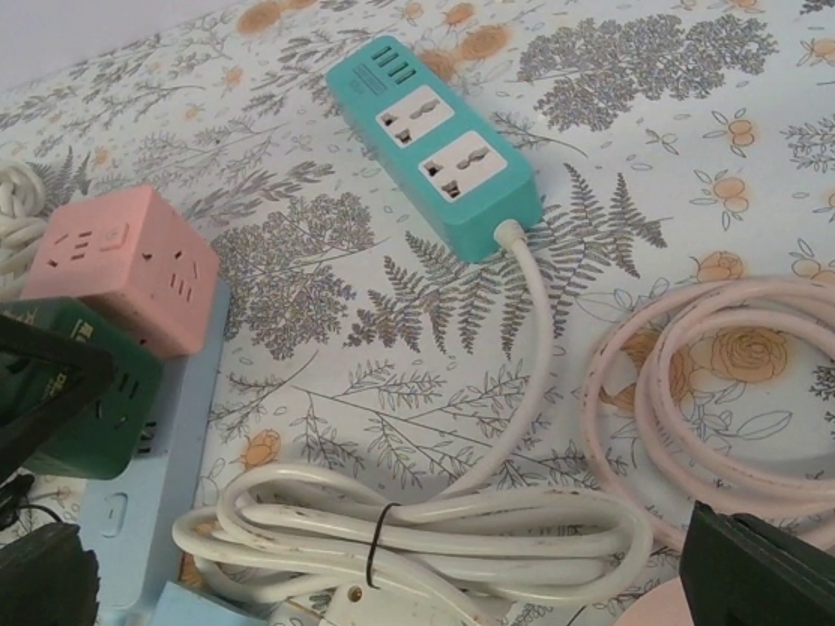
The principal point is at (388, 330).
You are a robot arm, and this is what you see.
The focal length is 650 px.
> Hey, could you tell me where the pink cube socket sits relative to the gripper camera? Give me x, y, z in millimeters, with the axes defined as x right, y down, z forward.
(-111, -29, 272)
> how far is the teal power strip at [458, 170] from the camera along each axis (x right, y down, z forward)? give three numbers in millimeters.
(34, -77, 309)
